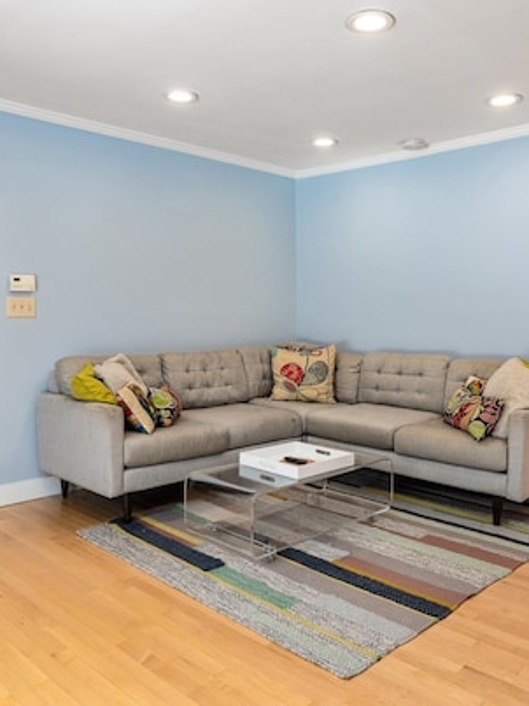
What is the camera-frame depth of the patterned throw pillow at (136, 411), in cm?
360.2
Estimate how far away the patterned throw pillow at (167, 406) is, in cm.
380.8
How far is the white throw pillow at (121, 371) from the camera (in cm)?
377.3
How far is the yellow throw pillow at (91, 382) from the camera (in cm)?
370.0
